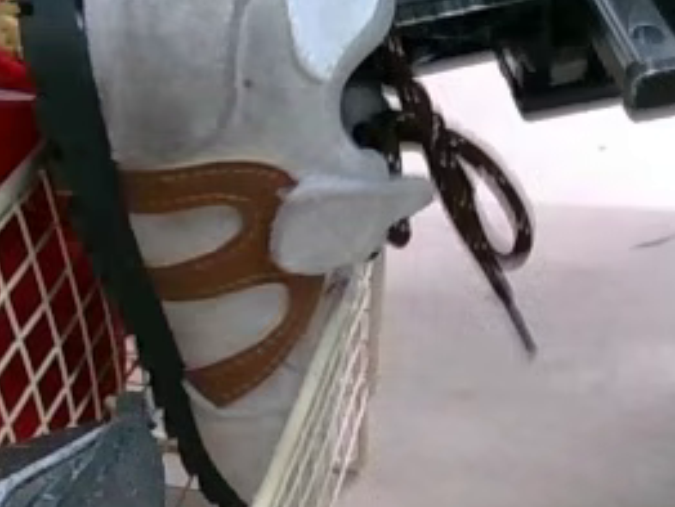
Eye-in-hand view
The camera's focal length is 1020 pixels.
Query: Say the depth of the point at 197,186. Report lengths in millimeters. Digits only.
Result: 186
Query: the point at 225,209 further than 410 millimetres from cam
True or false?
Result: false
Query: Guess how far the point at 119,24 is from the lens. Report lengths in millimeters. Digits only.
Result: 173
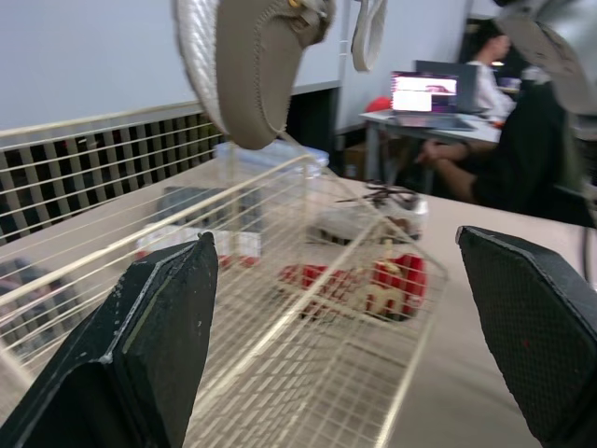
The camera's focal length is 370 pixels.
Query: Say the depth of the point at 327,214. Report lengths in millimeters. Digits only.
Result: 555
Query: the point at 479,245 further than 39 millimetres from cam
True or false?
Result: true
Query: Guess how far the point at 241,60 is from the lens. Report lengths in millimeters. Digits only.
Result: 207
